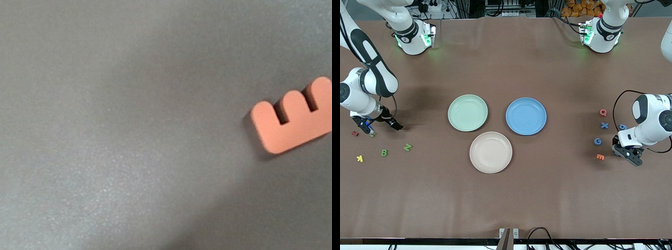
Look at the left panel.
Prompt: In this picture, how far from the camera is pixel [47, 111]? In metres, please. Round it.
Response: Maybe 0.16 metres.

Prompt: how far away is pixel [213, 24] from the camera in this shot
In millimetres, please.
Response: It's roughly 156 millimetres from the lens.

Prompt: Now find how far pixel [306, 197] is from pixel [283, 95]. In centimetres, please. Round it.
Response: Looks like 4 centimetres.

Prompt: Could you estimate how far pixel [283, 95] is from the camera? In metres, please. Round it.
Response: Around 0.15 metres.

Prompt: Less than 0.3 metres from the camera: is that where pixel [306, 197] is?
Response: Yes.

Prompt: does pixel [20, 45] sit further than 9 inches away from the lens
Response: No.

